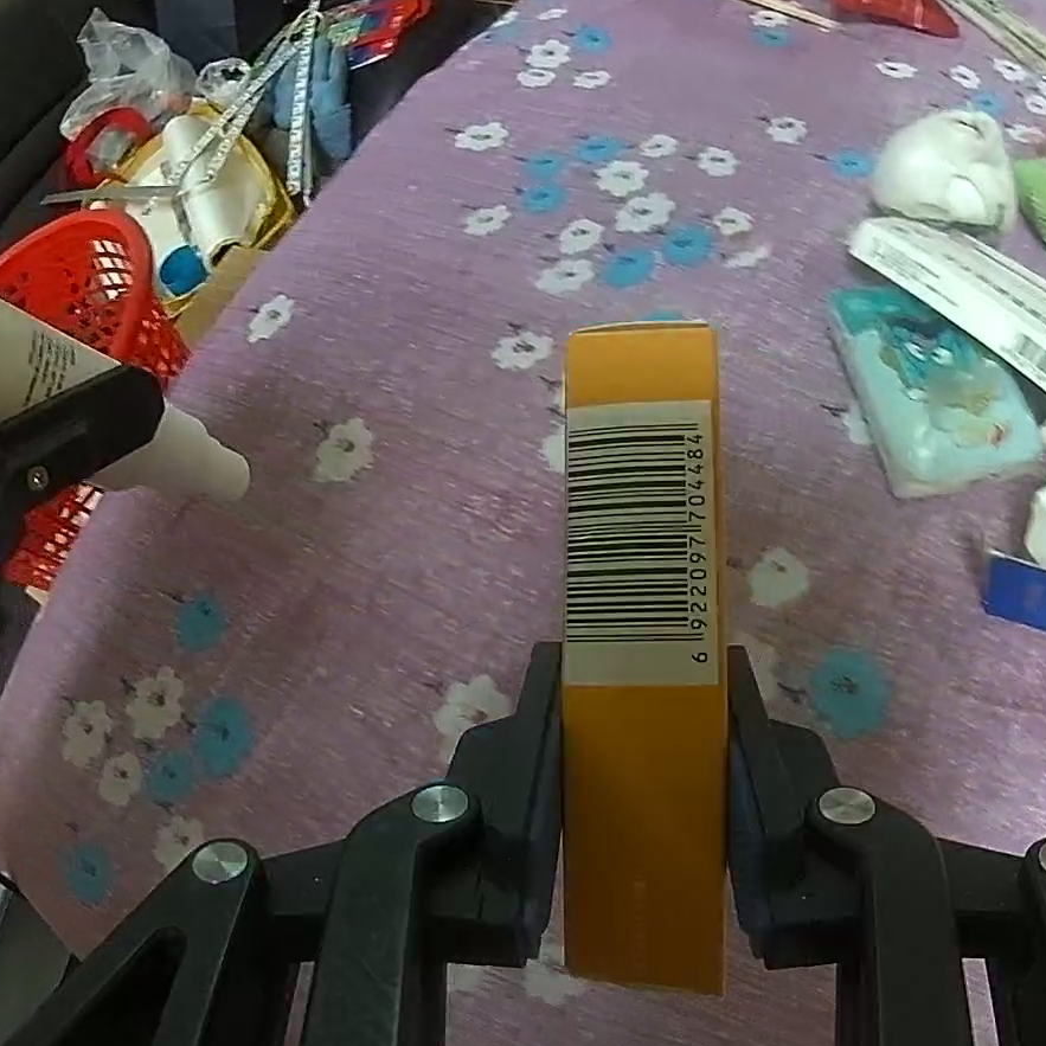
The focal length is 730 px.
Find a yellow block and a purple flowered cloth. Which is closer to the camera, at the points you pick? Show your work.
Yellow block: at (647, 707), depth ~ 9.7 cm
Purple flowered cloth: at (286, 617), depth ~ 21.8 cm
Depths: 9.7 < 21.8
Answer: yellow block
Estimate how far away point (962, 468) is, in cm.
20.5
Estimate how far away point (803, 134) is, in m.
0.315
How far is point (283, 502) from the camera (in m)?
0.240
